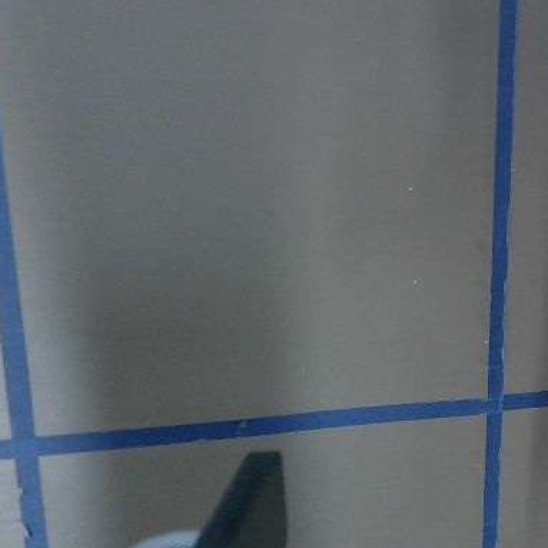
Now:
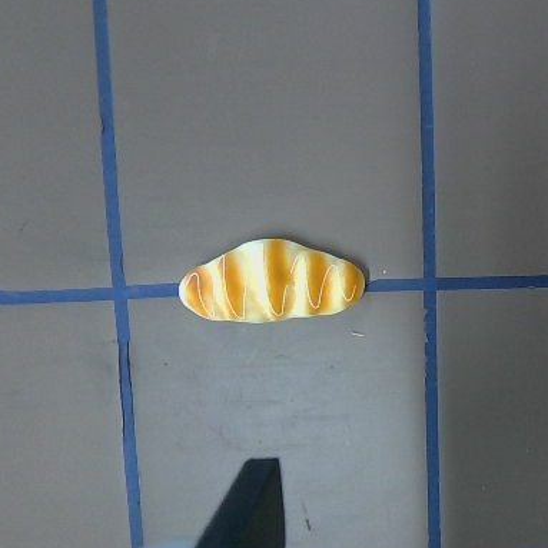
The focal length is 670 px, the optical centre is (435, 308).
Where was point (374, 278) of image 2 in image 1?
out of view
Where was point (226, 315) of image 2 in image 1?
out of view
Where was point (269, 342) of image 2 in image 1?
out of view
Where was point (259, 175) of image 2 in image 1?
out of view
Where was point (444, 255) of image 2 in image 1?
[47, 407]
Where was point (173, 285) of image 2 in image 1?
out of view
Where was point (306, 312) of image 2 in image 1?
out of view
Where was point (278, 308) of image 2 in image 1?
out of view
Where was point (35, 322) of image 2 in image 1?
out of view
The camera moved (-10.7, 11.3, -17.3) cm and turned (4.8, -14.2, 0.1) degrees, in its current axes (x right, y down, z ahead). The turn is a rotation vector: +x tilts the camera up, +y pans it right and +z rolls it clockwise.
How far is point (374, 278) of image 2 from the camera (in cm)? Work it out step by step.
Match in image 1: out of view, so can't triangulate
Depth by eye ≈ 51.8 cm
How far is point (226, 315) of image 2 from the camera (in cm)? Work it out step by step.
Match in image 1: out of view, so can't triangulate
Depth by eye ≈ 49.1 cm
